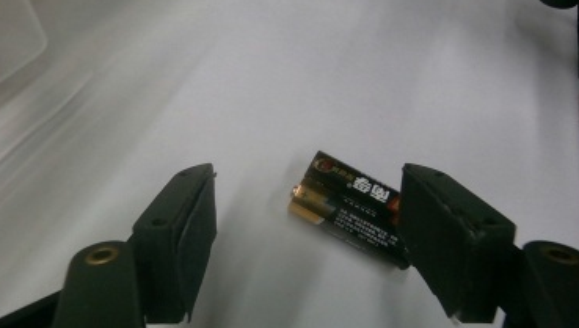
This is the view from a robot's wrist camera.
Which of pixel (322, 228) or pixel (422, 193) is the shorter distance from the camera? Pretty sure it's pixel (422, 193).
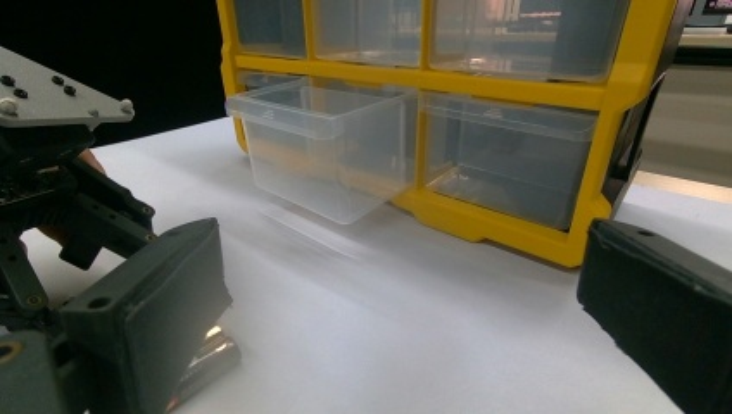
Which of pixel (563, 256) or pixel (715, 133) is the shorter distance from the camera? Pretty sure it's pixel (563, 256).
